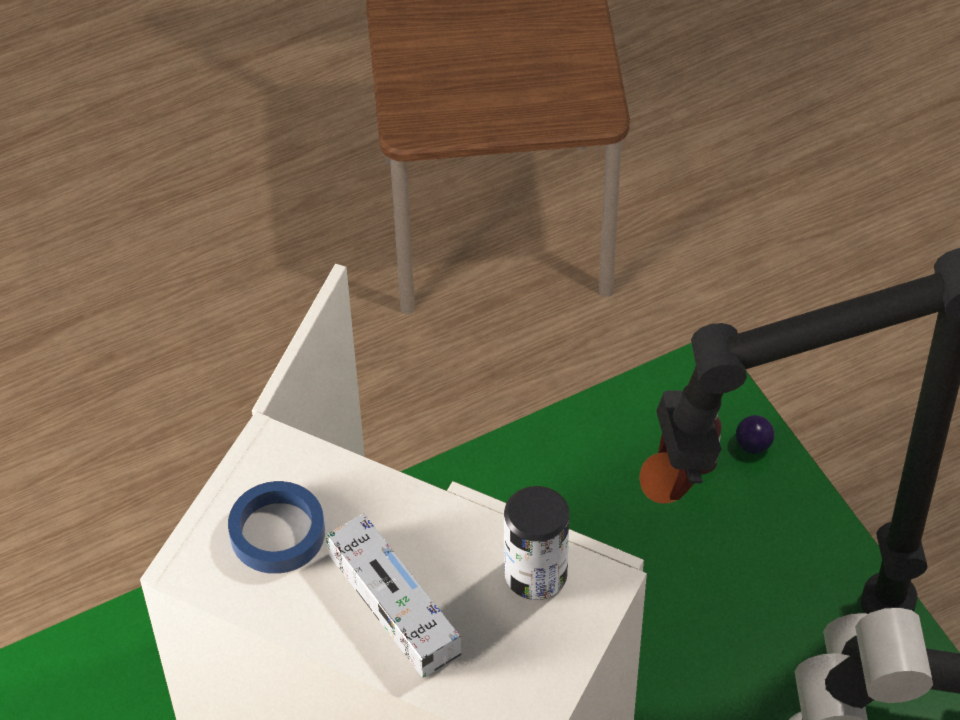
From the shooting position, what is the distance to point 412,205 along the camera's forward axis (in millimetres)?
4391

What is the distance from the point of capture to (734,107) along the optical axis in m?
4.54

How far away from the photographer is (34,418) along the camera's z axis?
4093 millimetres

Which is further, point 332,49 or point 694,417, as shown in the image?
point 332,49

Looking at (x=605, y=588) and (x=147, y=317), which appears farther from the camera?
(x=147, y=317)

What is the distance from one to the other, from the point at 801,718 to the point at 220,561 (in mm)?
980

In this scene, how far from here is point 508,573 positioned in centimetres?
230.5

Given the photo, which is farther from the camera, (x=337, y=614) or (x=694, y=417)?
(x=694, y=417)

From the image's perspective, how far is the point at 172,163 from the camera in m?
4.47

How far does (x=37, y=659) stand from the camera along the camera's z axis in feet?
10.14

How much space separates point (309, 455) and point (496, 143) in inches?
60.19

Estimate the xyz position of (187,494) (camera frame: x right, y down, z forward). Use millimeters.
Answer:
(-523, 241, 3987)

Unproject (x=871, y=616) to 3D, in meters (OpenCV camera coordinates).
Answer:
(0.488, 0.319, 2.776)

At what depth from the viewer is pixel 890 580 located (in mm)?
3032

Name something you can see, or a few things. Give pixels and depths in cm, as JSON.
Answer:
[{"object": "ball", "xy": [755, 434], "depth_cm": 323.9}]

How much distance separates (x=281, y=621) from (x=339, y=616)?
6.0 cm

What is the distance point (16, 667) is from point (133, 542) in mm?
852

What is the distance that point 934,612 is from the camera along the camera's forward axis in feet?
12.54
